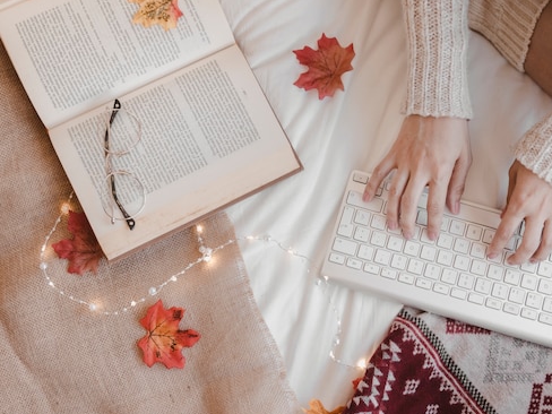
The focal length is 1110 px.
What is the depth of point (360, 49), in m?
1.252
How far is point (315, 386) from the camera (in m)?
1.182
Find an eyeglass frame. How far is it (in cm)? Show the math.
Location: (115, 172)
Edges: (114, 100), (129, 229)
Apparent size = sqrt((129 - 114)^2 + (229 - 100)^2) = 130 px
Actual size ≈ 13.9 cm
Distance from the camera = focal length * actual size / apparent size = 1110 * 13.9 / 130 = 118.7 cm
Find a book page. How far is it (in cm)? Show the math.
Location: (179, 149)
Edges: (77, 195), (269, 109)
Apparent size = sqrt((269 - 77)^2 + (195 - 109)^2) = 210 px
Actual size ≈ 23.0 cm
Distance from the camera = focal length * actual size / apparent size = 1110 * 23.0 / 210 = 121.6 cm
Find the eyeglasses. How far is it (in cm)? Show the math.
Location: (121, 178)
Edges: (117, 98), (130, 229)
Apparent size = sqrt((130 - 117)^2 + (229 - 98)^2) = 132 px
Actual size ≈ 14.2 cm
Distance from the camera = focal length * actual size / apparent size = 1110 * 14.2 / 132 = 119.4 cm
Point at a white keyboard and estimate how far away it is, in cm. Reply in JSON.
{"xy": [459, 270], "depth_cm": 116.3}
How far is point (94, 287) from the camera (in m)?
1.197
